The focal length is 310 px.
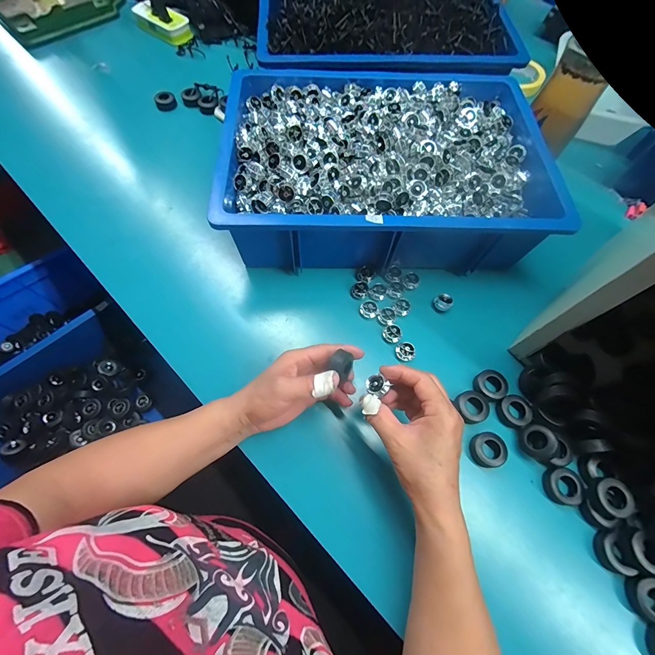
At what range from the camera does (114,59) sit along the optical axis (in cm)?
72.2

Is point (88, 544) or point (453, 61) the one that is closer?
point (88, 544)

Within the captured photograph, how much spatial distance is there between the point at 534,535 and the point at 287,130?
0.571 metres

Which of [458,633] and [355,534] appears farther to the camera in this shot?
[355,534]

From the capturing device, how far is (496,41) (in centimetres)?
58.4

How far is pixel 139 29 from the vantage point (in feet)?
2.485

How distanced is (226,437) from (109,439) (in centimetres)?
12.0

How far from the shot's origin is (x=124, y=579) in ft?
0.672

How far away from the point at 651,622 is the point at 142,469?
528mm

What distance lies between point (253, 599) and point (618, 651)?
359 millimetres

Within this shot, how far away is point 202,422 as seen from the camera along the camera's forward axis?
32.3cm

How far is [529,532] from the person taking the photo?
342 mm

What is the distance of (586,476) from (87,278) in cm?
138.1

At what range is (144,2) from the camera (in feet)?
2.486

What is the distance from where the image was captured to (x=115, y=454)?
313mm

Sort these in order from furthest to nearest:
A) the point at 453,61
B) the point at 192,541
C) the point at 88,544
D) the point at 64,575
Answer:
the point at 453,61
the point at 192,541
the point at 88,544
the point at 64,575

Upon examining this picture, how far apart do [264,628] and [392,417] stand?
190 millimetres

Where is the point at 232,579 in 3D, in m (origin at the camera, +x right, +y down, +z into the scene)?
(-0.081, 0.215, 0.268)

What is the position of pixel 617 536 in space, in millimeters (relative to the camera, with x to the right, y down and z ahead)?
(312, 225, 338)

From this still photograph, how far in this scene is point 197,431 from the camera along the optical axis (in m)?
0.320

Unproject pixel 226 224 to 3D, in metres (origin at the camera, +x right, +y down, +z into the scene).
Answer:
(-0.117, -0.120, 0.363)

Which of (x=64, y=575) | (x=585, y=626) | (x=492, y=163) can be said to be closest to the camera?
(x=64, y=575)

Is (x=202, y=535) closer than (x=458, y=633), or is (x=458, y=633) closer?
(x=458, y=633)
